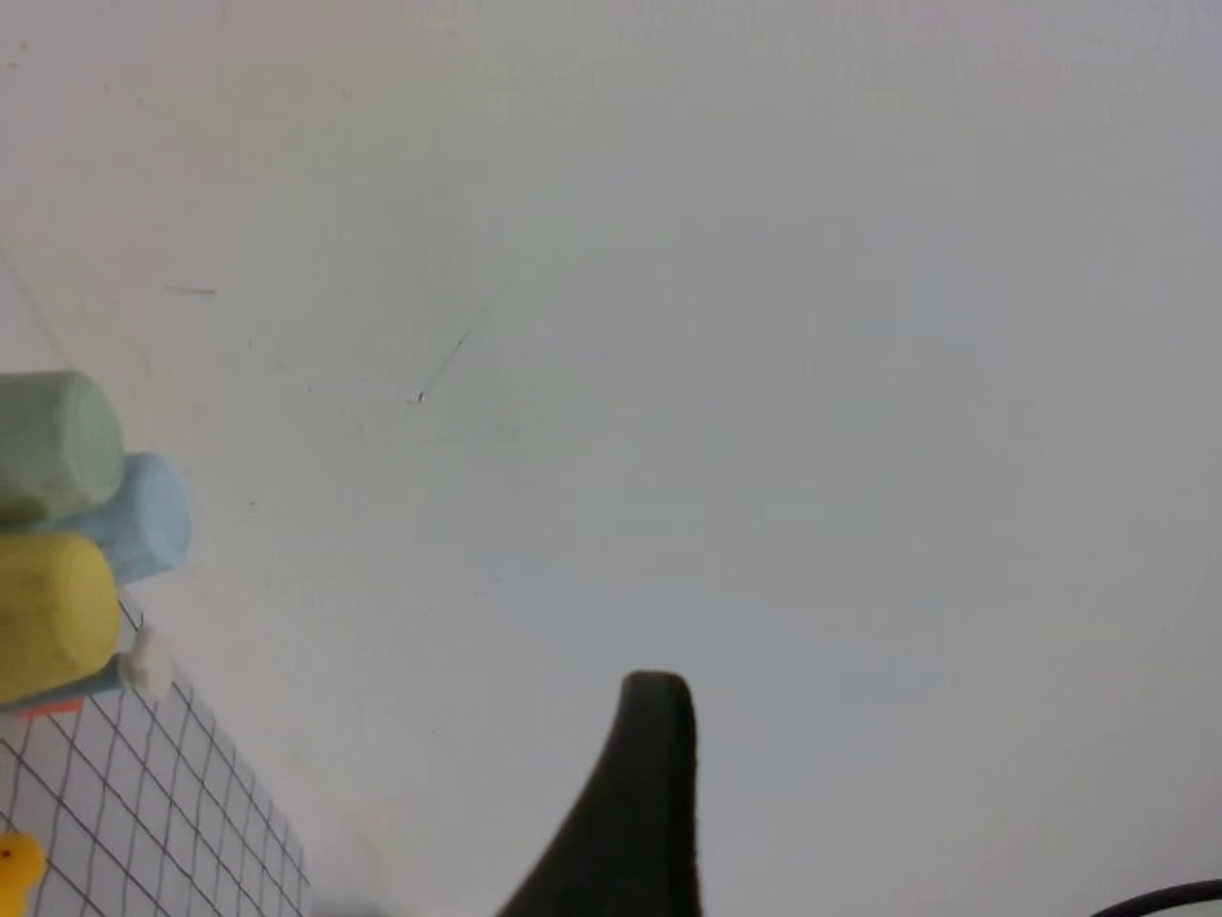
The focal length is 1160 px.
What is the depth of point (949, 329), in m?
0.585
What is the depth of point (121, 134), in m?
0.514
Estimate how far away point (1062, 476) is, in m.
0.643
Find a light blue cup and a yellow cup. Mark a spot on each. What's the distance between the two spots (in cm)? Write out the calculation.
Light blue cup: at (142, 526), depth ≈ 42.3 cm
Yellow cup: at (62, 612), depth ≈ 34.4 cm
Difference across the image ≈ 2.3 cm
Depth difference = 42.3 − 34.4 = 7.9 cm
Straight-line distance = √(difference across the image² + depth difference²) = √(2.3² + 7.9²) = 8.2 cm
